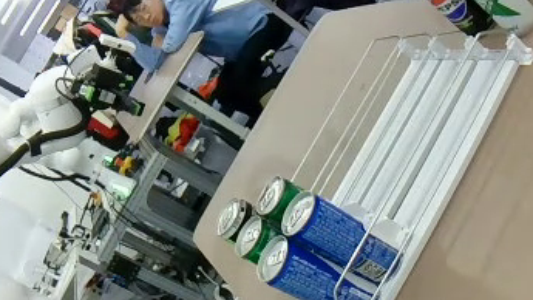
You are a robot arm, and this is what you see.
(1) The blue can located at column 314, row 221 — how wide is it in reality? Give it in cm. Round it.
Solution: 5 cm
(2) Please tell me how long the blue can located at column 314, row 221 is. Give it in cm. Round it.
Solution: 13 cm
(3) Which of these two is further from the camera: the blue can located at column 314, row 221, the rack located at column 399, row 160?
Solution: the rack
